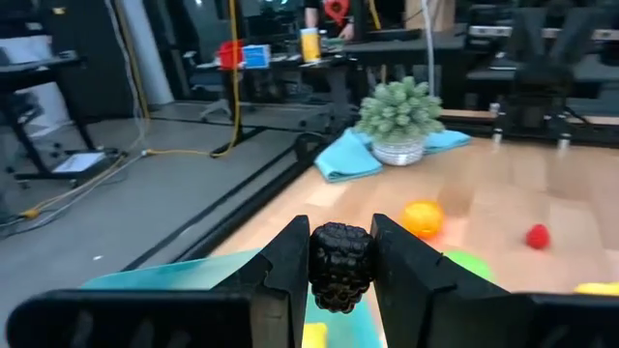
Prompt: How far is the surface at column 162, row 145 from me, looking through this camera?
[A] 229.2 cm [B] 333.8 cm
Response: B

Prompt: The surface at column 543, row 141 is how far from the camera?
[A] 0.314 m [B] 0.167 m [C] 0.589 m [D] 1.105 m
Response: C

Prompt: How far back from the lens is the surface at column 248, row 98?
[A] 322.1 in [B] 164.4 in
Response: B

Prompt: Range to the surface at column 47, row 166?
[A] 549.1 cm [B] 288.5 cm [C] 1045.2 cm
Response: B

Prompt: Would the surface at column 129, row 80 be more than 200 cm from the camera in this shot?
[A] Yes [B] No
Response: A

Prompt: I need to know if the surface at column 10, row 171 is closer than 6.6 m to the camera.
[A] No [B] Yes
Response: B

